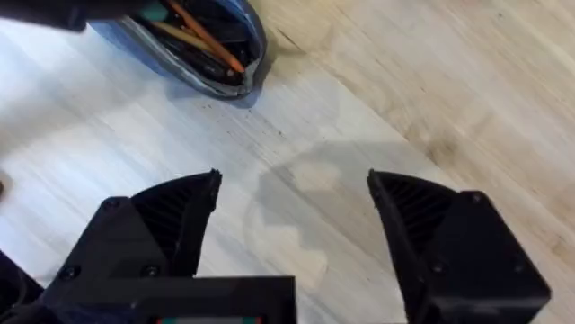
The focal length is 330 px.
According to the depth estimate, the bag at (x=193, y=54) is 14.8 inches from the camera.
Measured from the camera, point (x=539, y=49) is 15.1 inches away.
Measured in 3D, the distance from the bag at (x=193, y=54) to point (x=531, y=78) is 15.5 inches.
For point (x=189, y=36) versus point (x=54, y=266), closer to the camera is point (x=189, y=36).
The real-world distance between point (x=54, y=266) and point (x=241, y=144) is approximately 11.6 inches.
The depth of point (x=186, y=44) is 14.8 inches.
